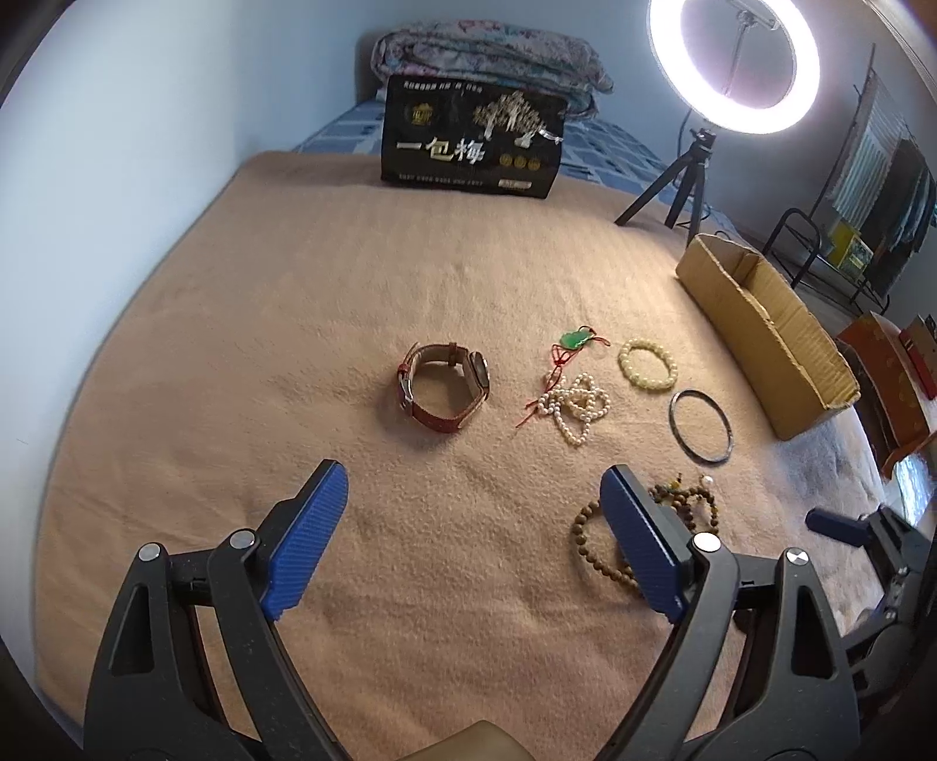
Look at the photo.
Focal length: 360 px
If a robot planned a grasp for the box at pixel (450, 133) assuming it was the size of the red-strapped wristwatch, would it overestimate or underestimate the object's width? underestimate
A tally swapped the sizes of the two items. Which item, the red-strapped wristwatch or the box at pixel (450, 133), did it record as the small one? the box
